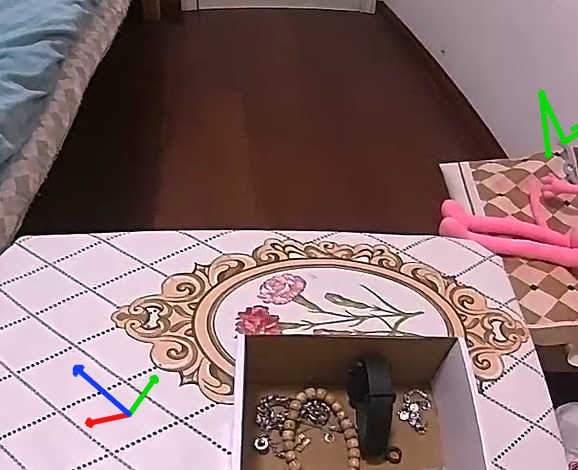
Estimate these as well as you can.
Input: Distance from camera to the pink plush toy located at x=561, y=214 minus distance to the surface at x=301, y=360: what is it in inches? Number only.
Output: 23.4
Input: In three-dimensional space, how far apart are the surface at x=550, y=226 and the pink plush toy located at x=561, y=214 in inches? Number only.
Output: 2.4
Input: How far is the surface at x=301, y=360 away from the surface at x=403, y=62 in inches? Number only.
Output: 73.8
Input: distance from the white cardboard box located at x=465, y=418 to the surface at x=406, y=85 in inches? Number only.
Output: 66.3
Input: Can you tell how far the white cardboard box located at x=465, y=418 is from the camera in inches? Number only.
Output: 14.0
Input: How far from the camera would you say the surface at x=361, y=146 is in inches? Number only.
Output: 59.5
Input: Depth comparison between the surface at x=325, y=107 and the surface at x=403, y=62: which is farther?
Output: surface at x=403, y=62
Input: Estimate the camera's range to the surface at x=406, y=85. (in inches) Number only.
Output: 72.9
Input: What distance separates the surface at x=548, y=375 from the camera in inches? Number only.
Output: 37.8
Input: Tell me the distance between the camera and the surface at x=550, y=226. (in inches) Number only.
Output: 37.9
